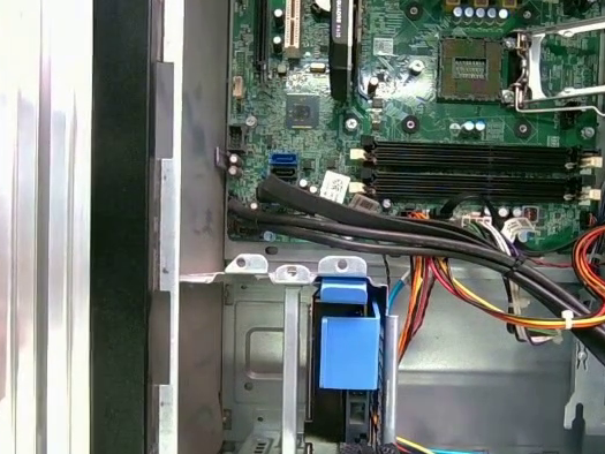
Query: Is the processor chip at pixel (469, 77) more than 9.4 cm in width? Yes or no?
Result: no
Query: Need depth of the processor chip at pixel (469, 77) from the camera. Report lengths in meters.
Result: Around 0.298 m.
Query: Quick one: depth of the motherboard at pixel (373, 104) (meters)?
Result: Somewhere near 0.300 m.
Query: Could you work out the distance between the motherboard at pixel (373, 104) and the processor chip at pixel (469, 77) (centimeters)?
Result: roughly 6.5 cm
